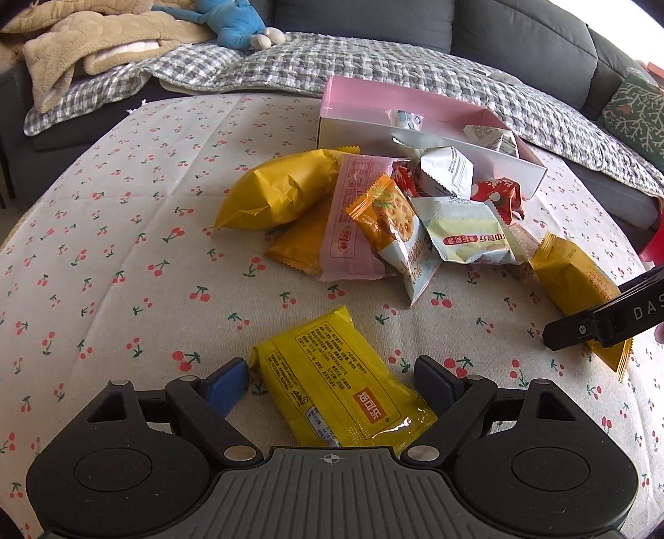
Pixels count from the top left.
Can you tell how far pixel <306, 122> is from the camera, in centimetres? 37.7 cm.
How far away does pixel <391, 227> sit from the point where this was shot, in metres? 0.168 m.
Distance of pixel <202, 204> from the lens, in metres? 0.246 m.
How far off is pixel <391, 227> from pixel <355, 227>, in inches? 1.0 in.
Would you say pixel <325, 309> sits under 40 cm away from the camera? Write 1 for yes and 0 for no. 1
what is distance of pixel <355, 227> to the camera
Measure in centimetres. 18.3 cm.
